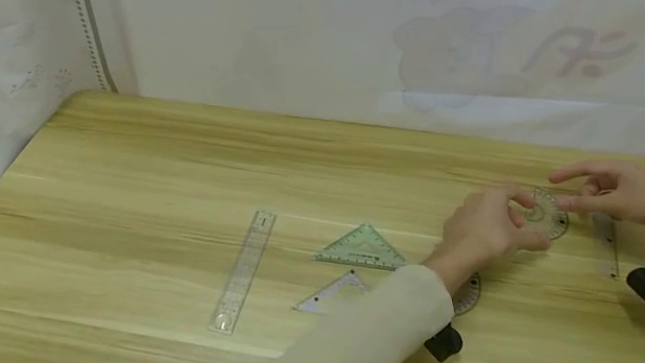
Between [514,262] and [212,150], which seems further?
[212,150]

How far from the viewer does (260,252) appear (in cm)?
57.0

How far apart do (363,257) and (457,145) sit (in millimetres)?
231

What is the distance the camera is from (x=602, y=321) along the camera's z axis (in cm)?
55.3

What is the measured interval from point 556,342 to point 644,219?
163 millimetres

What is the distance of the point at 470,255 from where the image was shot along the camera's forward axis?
1.560ft

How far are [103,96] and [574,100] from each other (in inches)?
25.80

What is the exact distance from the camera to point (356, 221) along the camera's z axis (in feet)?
1.997

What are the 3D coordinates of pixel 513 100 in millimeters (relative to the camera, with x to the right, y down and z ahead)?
(254, -120, 650)

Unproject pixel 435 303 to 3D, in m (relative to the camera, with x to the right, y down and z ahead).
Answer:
(0.089, 0.104, 0.415)

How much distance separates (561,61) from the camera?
0.599 metres

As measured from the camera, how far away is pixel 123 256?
0.553m

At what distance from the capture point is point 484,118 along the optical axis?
67.1 centimetres

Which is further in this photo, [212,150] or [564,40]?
[212,150]

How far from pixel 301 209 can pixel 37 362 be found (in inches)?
12.27

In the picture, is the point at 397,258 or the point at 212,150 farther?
the point at 212,150

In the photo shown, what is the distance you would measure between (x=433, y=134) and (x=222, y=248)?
335 millimetres

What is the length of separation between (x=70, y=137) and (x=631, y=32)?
721 mm

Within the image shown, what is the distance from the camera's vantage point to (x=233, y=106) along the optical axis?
68.8 centimetres

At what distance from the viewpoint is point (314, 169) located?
64.7 centimetres

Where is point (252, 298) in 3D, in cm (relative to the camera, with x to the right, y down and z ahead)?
(-7.4, 13.4, 53.8)
